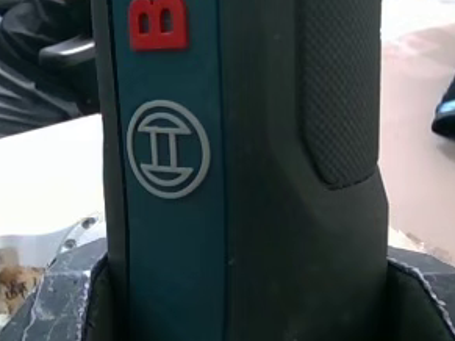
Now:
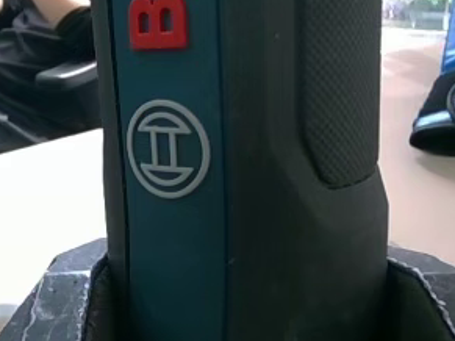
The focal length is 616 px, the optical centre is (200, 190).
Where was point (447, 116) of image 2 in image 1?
out of view
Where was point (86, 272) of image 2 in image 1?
on the gripper
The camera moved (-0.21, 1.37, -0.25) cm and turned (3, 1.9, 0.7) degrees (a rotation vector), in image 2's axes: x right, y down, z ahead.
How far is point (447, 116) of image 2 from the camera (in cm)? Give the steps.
Match in image 1: out of view, so can't triangulate
Estimated depth ≈ 50.8 cm
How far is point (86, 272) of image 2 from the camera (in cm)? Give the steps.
Match in image 1: it moves with the camera, so can't triangulate
Estimated depth ≈ 7.8 cm
